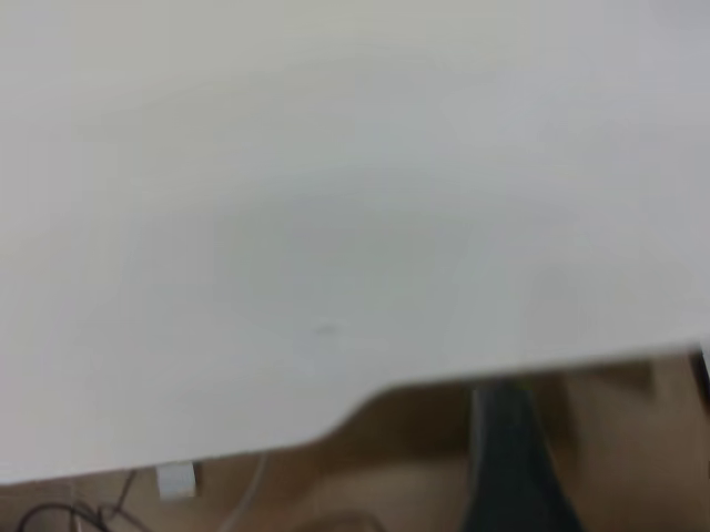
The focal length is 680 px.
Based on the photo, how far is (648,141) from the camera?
1.353 ft

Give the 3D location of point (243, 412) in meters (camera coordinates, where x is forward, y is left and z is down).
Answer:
(0.358, 0.063, 0.073)

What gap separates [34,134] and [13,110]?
0.023 m

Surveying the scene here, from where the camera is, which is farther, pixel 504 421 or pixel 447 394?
pixel 447 394

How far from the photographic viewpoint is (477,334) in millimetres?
373

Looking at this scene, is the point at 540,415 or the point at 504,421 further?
the point at 540,415

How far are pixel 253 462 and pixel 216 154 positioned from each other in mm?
183

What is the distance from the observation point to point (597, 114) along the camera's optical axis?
1.370 ft

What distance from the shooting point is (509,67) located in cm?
42.7

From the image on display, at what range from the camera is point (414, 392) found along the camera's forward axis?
1.186 ft

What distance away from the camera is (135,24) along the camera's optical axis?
1.436 feet

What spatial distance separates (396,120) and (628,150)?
5.52 inches

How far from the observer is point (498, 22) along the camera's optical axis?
1.424 feet

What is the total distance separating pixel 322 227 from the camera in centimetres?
39.6

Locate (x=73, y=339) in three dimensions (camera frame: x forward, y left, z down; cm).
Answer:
(37.3, 15.7, 3.6)

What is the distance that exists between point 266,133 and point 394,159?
80 mm

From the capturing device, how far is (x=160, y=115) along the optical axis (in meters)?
0.420

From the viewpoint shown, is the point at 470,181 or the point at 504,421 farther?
the point at 470,181

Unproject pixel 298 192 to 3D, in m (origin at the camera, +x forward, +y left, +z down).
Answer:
(0.403, 0.038, -0.049)

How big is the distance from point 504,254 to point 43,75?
0.304 metres

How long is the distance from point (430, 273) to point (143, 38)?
238 millimetres
